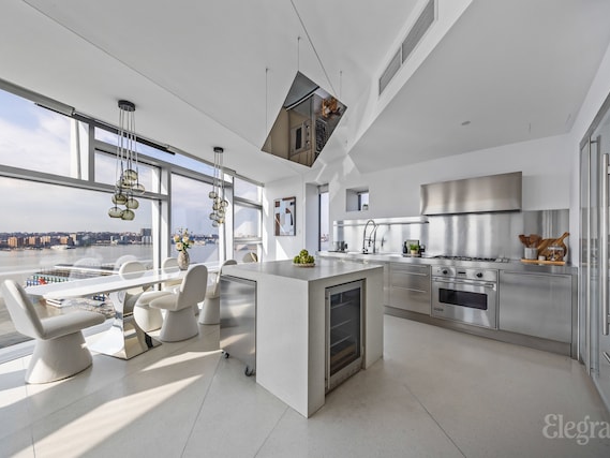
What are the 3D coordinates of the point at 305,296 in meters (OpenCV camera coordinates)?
(0.00, 0.47, 1.71)

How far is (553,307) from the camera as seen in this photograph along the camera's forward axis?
2.61 meters

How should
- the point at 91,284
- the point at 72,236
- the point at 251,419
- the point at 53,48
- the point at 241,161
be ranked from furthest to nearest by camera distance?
the point at 241,161 > the point at 72,236 > the point at 91,284 > the point at 53,48 > the point at 251,419

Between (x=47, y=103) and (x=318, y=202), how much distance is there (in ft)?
16.0

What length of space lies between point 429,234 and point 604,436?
289cm

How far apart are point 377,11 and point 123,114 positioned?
3056mm

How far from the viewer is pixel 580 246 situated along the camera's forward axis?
2424 mm

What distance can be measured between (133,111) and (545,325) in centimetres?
531

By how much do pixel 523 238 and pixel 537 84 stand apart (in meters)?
2.02

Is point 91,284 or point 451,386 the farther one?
point 91,284

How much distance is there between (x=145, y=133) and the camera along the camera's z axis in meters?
3.62

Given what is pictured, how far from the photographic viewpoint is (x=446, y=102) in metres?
2.33

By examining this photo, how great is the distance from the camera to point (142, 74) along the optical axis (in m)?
2.29

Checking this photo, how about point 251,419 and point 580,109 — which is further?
point 580,109

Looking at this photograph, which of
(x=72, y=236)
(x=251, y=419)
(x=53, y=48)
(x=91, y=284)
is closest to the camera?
(x=251, y=419)

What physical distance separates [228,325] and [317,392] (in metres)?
1.14

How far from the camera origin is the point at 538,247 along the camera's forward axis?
305 cm

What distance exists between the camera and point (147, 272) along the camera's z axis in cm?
321

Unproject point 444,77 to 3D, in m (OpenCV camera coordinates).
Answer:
(1.11, -1.20, 1.93)

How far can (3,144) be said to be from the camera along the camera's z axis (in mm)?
2554

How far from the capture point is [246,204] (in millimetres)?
6377

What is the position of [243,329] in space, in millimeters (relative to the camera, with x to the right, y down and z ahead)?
(-564, 932, 2279)

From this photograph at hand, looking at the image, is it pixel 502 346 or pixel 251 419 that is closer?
pixel 251 419
